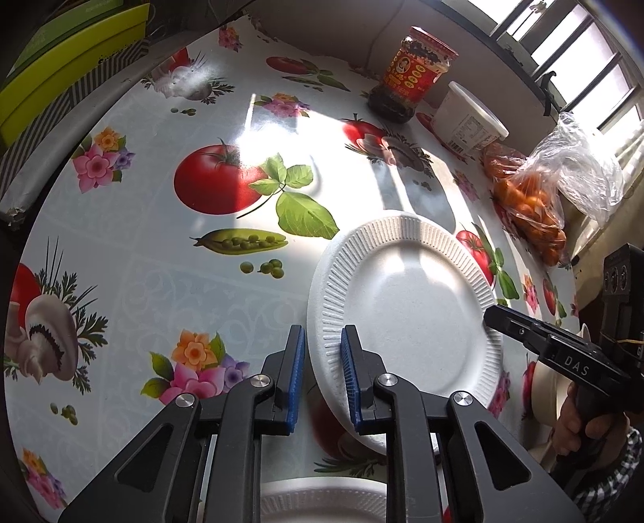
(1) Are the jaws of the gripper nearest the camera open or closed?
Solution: They are open.
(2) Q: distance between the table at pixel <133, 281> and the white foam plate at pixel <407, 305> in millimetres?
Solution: Approximately 172 millimetres.
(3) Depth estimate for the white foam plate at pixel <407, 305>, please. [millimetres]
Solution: Approximately 157 millimetres.
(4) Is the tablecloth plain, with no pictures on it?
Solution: No, it is printed with vegetables and flowers.
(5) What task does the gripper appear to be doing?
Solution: It seems to be picking up or placing a disposable plate on the table.
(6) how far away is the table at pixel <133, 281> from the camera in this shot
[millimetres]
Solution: Approximately 111 millimetres.
